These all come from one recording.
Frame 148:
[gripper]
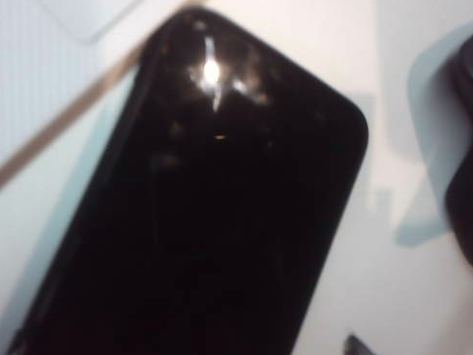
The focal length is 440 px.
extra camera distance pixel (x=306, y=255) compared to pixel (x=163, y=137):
1 in
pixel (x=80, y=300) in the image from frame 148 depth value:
5 in
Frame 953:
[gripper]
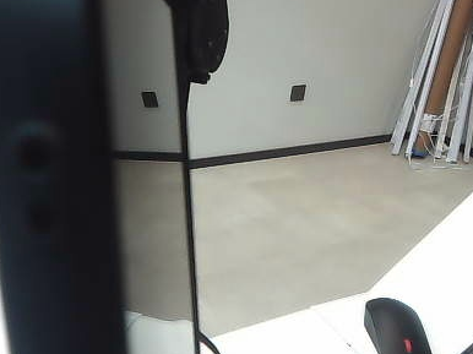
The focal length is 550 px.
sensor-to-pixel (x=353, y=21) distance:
128 in
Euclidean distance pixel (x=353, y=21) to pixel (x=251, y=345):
114 in
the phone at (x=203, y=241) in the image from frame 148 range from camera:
5 in
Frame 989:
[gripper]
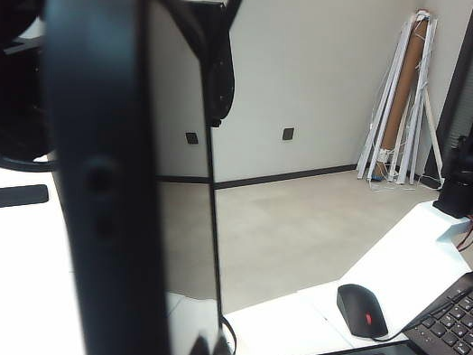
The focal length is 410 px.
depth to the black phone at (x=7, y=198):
37 in
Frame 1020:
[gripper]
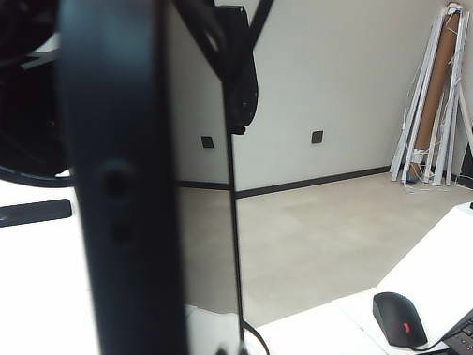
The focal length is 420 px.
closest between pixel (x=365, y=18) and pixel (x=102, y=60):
pixel (x=102, y=60)
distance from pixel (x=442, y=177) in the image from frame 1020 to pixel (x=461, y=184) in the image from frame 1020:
6 in
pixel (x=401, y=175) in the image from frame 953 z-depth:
130 in
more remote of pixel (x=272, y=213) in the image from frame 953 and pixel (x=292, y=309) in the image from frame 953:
pixel (x=272, y=213) in the image from frame 953
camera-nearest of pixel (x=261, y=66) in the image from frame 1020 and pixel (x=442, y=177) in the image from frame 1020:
pixel (x=261, y=66) in the image from frame 1020
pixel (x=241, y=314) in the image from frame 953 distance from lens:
79 in
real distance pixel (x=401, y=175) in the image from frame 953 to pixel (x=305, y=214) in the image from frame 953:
34 in
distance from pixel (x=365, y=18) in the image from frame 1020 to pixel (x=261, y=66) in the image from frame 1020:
35 in
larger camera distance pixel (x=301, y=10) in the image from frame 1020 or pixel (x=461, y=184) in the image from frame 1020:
pixel (x=461, y=184) in the image from frame 1020
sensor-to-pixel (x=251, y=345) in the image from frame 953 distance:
26 in
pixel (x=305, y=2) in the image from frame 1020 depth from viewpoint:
110 in
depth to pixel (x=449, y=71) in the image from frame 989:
137 in
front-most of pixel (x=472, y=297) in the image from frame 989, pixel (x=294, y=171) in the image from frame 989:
pixel (x=472, y=297) in the image from frame 989
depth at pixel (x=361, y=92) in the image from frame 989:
139 in
